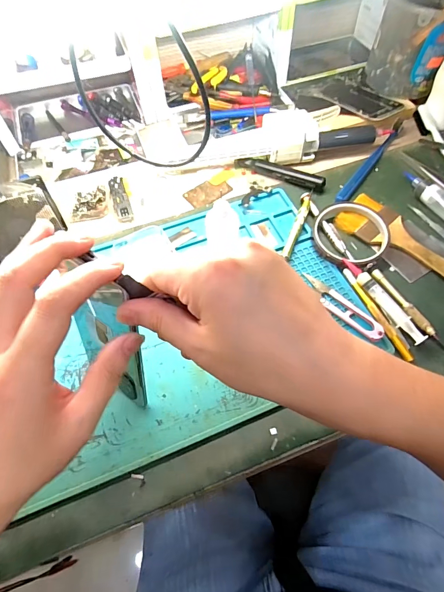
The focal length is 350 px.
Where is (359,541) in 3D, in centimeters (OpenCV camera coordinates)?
(18.6, 33.2, 47.3)

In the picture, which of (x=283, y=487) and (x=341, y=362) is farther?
(x=283, y=487)

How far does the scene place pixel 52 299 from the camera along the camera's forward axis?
0.582ft

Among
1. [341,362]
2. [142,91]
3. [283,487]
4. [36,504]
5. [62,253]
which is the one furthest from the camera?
[283,487]

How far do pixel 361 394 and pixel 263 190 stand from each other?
13.24 inches

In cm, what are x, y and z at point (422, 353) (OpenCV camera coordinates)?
(19.7, 5.7, 34.3)

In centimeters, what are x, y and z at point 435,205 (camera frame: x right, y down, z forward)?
(26.8, -11.3, 43.7)

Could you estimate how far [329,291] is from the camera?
0.377 meters

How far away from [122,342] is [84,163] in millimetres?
380

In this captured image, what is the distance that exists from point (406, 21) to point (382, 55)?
4.6 centimetres

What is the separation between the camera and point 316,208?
43.1cm

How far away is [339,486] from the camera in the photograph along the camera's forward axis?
52.5cm

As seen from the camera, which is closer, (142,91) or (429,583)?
(429,583)

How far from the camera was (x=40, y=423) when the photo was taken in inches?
7.21

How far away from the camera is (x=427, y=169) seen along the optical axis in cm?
46.6

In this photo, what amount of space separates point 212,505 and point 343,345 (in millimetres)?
396

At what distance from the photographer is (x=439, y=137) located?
0.498m

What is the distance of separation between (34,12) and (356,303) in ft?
1.718

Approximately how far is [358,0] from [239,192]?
436 millimetres

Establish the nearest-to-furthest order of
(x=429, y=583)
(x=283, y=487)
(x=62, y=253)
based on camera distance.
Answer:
(x=62, y=253), (x=429, y=583), (x=283, y=487)

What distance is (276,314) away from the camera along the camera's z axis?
0.543ft

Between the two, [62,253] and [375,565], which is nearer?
[62,253]

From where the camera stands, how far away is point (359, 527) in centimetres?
48.2
